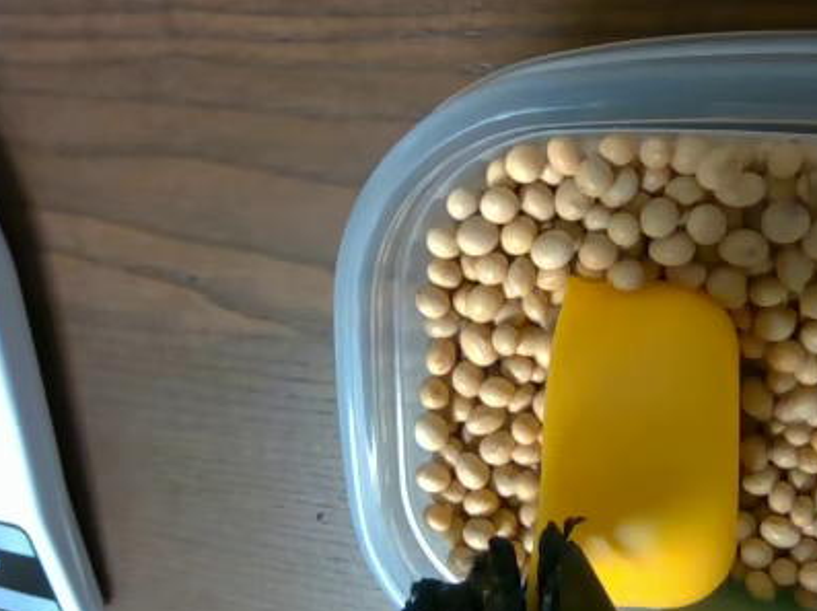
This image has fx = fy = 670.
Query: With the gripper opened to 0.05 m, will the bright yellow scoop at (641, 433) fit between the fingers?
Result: Yes
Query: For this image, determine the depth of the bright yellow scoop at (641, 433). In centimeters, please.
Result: I'd estimate 11 cm.
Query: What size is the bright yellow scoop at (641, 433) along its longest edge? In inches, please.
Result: It comes to about 2 in.
